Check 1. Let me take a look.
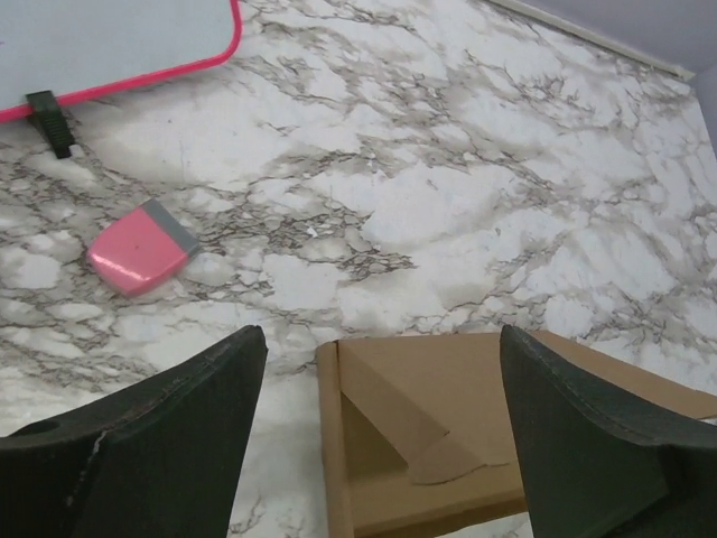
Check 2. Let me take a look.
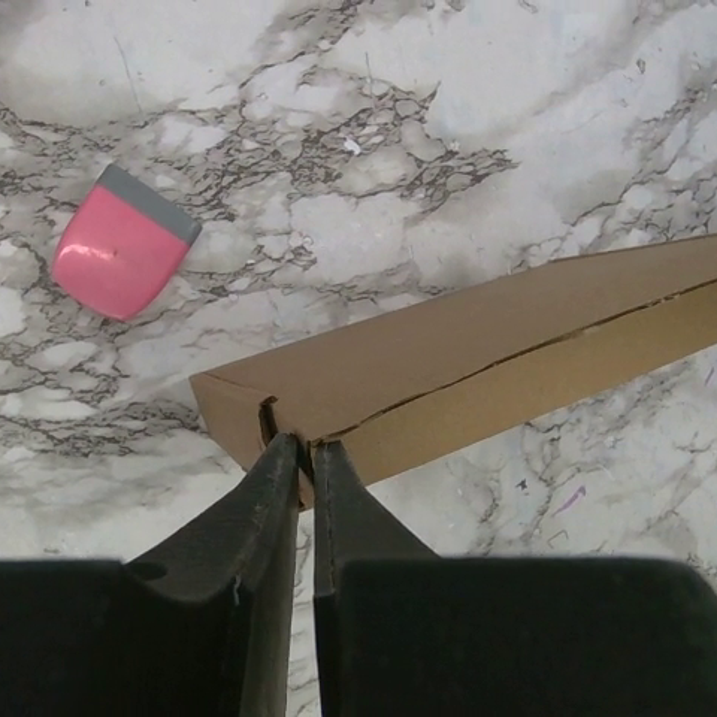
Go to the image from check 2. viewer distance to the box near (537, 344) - 18.3 centimetres
